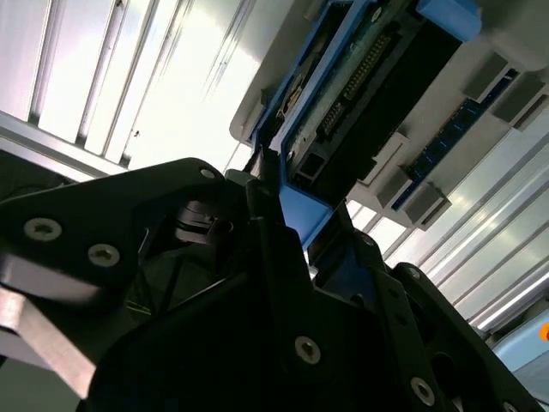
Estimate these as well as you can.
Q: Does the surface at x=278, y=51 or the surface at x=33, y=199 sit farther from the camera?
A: The surface at x=278, y=51
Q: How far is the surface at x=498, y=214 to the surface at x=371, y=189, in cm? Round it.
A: 14 centimetres
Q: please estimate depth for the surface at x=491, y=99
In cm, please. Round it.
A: 25 centimetres
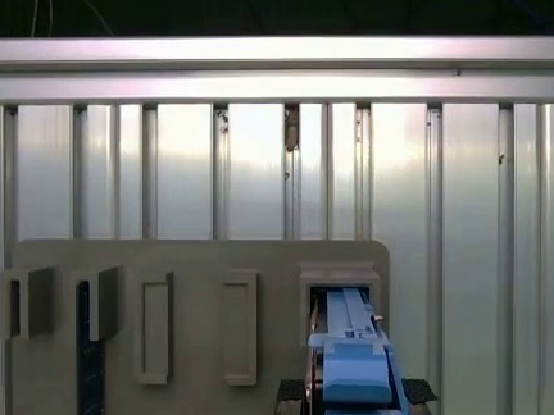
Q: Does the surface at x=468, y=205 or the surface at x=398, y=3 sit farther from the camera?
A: The surface at x=398, y=3
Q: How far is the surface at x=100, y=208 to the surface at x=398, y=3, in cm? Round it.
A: 96 centimetres
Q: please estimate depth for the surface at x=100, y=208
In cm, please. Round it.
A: 29 centimetres
